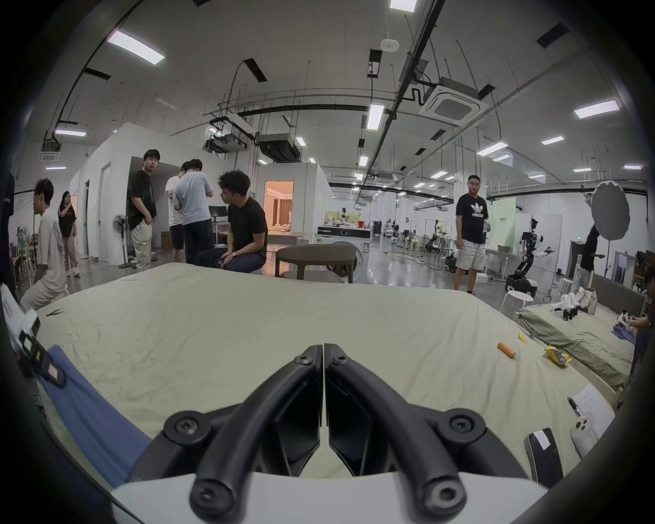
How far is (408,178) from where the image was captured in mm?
7516

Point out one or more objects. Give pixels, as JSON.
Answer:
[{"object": "phone", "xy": [543, 453]}, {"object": "yellow wrapper", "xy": [556, 355]}, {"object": "orange cylinder", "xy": [505, 350]}, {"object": "shirt", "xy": [89, 408]}]

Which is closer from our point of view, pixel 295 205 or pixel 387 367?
pixel 387 367

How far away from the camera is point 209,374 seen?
31.9cm

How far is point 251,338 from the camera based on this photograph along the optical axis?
0.478 meters

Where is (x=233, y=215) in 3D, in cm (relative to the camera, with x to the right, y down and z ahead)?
(-81.3, -40.9, 151.6)

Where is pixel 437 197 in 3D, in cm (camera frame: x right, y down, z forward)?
(450.8, -265.7, 684.4)

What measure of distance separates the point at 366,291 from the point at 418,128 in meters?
8.187

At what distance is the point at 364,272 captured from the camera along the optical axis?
2.144 m

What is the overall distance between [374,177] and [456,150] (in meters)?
3.600

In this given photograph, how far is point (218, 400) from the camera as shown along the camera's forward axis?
261 millimetres

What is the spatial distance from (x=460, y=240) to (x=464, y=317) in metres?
1.838

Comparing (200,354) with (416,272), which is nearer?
(200,354)

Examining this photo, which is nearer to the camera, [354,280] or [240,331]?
[240,331]

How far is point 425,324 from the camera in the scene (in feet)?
1.967

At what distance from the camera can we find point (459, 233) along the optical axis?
2050 mm

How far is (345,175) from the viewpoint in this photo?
7872mm

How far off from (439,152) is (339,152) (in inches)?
171.64
